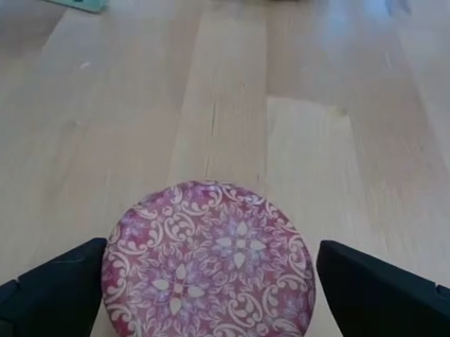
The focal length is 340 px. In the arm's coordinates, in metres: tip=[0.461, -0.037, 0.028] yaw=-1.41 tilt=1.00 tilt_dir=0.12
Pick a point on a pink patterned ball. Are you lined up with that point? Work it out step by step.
Pink patterned ball: pixel (207, 278)
Where the gripper would land if lowered vertically: (211, 253)
Offset right in the image: about -0.003 m
Offset up in the image: about -0.014 m
Image right, in the arm's axes = (cos(yaw), sin(yaw)) = (cos(-1.41), sin(-1.41)) = (0.160, -0.987)
Image up, in the arm's axes = (-sin(yaw), cos(yaw)) = (0.987, 0.160)
Move = offset right * image right + offset up * image up = -0.003 * (0.160, -0.987) + (-0.014) * (0.987, 0.160) = (-0.014, 0.001) m
Goal = tip + move = (0.461, -0.037) + (-0.014, 0.001) = (0.447, -0.036) m
Distance to move = sqrt((-0.014)^2 + 0.001^2) = 0.014 m
Lined up (within 0.02 m)? 0.014 < 0.02, so yes
